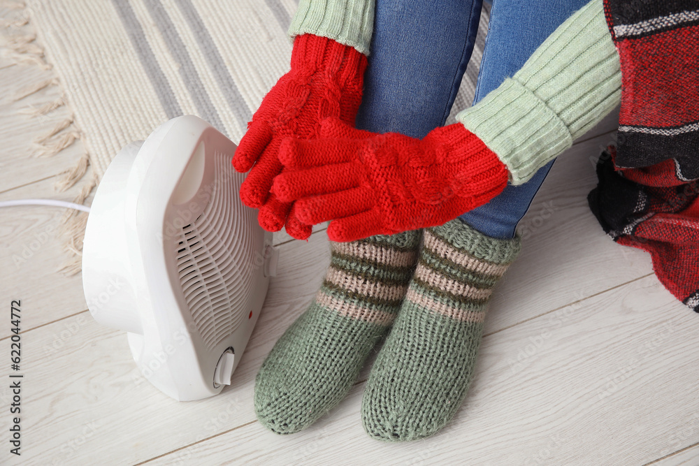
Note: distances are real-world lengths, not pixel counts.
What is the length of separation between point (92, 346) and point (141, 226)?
33 cm

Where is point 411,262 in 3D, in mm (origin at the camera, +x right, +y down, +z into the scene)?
(86, 41, 702)

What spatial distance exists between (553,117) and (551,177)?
44 cm

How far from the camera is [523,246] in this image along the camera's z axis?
2.66 feet

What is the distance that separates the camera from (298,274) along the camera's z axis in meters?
0.81

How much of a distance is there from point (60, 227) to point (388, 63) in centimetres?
61

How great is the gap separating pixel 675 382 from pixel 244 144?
2.14 ft

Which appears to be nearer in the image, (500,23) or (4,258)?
(500,23)

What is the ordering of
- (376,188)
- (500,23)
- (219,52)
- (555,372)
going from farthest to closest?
(219,52) → (555,372) → (500,23) → (376,188)

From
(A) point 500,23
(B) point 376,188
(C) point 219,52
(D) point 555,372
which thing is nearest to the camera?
(B) point 376,188

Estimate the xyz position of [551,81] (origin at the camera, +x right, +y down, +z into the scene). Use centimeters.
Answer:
(18, -14, 46)

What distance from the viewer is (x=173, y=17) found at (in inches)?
40.9

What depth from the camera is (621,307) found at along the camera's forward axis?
76 centimetres

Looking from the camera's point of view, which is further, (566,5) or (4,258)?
(4,258)

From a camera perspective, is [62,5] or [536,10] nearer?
[536,10]

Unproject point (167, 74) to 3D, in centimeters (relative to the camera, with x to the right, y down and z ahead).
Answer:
(-35, -30, 97)

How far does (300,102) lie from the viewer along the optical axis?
543 millimetres

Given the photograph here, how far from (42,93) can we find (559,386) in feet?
3.40

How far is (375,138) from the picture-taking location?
0.48 meters

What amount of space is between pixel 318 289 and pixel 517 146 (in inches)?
15.5

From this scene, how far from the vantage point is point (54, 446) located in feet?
2.25

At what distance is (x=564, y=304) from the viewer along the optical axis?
762 millimetres

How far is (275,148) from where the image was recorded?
518 mm
